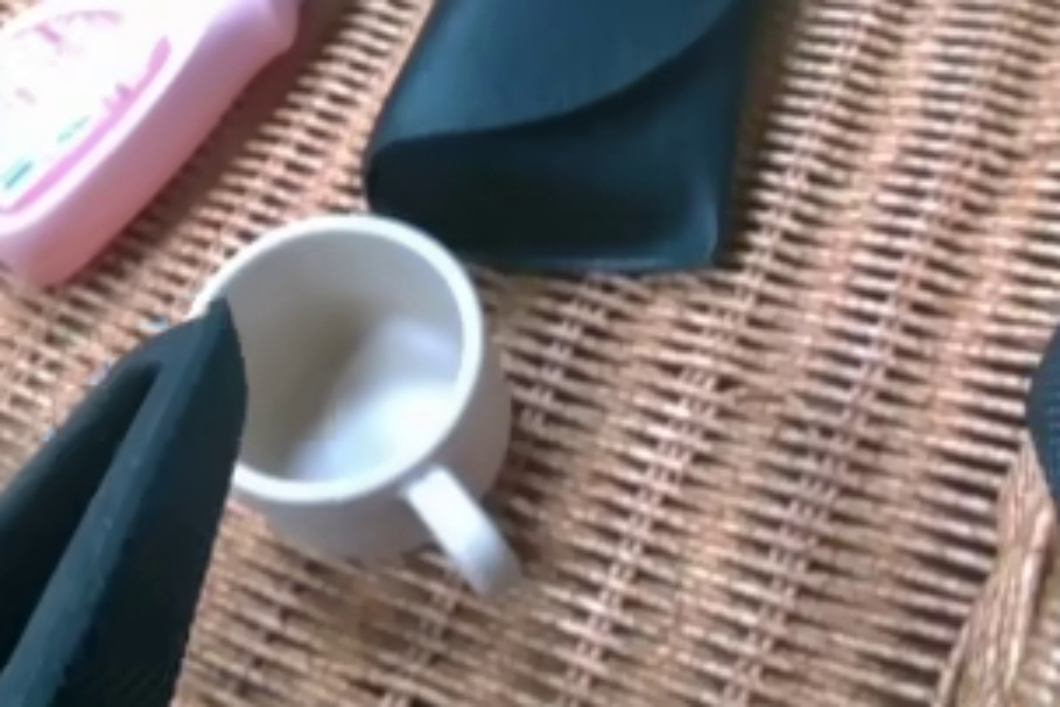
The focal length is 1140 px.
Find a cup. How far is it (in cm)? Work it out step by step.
Pixel: (344, 421)
Opposite edges: (327, 219), (393, 556)
Size in the image = √((393 − 327)² + (556 − 219)²) = 343 px
Real size ≈ 6.2 cm
Distance from the camera = focal length × real size ÷ size in the image = 1140 × 6.2 ÷ 343 = 20.6 cm
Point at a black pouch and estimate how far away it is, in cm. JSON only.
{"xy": [554, 134], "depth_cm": 21.7}
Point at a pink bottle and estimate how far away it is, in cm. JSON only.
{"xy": [57, 124], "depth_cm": 24.7}
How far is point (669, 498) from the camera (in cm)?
21.9
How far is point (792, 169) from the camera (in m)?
0.243
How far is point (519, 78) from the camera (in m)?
0.218
